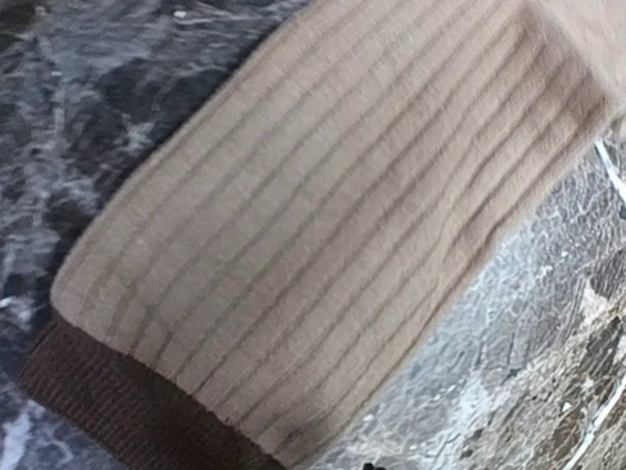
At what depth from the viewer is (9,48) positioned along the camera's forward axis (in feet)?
0.27

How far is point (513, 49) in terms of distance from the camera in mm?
108

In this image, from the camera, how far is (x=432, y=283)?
10.7 cm

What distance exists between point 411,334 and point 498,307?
2.9 cm

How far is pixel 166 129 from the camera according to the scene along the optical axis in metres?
0.09

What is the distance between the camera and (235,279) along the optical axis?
0.10m

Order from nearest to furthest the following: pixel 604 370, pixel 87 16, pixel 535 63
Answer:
pixel 87 16
pixel 535 63
pixel 604 370

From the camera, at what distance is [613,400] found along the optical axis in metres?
0.13

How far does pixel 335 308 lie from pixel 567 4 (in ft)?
0.39

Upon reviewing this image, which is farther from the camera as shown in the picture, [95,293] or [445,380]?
[445,380]

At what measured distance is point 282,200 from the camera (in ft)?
0.32

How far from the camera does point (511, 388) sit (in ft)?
0.40

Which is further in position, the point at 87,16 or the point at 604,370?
the point at 604,370

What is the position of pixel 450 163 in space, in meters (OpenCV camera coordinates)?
(0.035, -0.018, 0.106)

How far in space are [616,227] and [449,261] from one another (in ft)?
0.23

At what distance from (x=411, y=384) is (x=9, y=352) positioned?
106 millimetres

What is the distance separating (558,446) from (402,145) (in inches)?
4.79

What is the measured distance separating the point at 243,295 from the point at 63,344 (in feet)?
0.15

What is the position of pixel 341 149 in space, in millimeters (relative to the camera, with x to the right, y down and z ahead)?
(7, -19, 98)

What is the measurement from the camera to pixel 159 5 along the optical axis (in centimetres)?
8.8

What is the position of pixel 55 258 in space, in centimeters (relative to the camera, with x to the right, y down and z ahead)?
(-5.9, 0.5, 9.0)

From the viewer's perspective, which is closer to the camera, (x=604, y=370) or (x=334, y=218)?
(x=334, y=218)

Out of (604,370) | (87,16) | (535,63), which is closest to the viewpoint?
(87,16)
